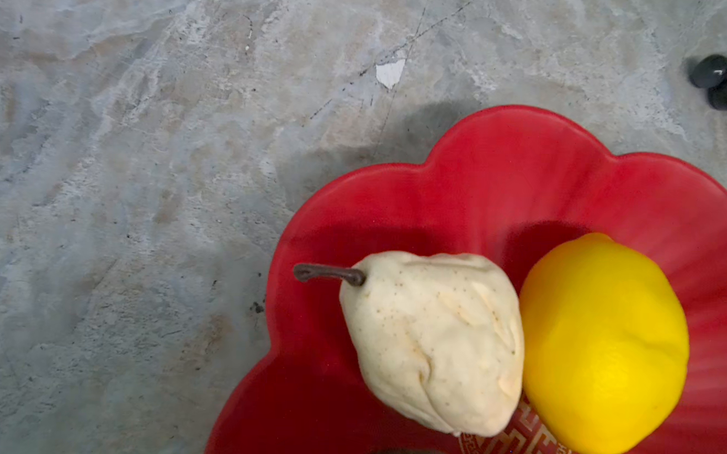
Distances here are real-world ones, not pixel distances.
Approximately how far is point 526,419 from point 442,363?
9.1 centimetres

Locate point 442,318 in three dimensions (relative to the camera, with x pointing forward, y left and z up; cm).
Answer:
(11.2, -2.5, -2.7)

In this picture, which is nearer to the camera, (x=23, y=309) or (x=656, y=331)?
(x=656, y=331)

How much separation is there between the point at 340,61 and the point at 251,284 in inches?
5.05

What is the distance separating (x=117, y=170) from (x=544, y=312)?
20.6 cm

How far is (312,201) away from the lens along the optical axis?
14.3 cm

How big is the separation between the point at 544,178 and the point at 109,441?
0.720 ft

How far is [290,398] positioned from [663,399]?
0.456ft

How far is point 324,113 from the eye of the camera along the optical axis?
213 millimetres

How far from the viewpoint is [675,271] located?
16.8 centimetres

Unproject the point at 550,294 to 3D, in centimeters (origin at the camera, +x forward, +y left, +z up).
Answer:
(14.1, -7.5, -2.5)

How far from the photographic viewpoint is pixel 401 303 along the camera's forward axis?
0.109 meters

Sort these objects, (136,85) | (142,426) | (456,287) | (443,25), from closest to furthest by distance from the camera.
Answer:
(456,287)
(142,426)
(136,85)
(443,25)

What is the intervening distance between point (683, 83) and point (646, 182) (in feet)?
0.436

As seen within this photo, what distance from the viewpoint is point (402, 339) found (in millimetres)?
110

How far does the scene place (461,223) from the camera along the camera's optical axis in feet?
0.564

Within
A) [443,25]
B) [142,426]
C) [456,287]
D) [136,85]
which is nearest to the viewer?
[456,287]

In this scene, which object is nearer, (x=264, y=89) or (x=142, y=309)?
(x=142, y=309)

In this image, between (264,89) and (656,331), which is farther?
(264,89)

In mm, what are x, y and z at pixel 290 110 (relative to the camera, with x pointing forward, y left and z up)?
(212, 39, 58)

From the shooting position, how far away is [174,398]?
165 millimetres

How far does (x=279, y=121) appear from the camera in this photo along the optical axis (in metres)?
0.210

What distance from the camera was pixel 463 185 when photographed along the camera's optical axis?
0.540ft
